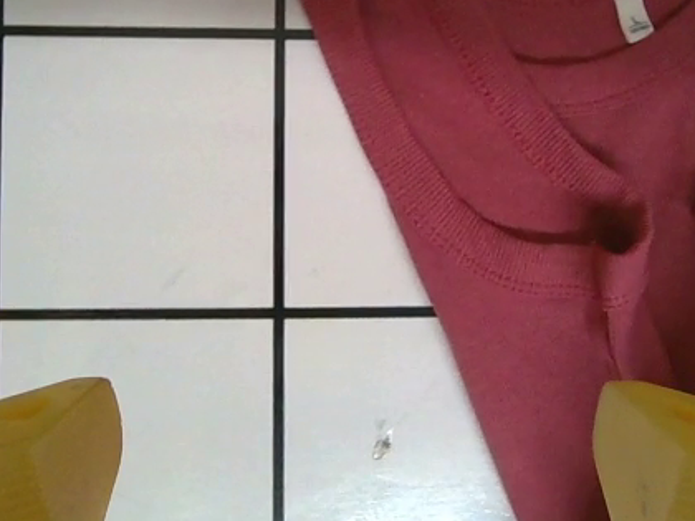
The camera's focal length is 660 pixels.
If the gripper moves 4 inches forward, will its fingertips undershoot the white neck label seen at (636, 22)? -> Yes.
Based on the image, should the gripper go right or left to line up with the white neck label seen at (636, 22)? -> Right.
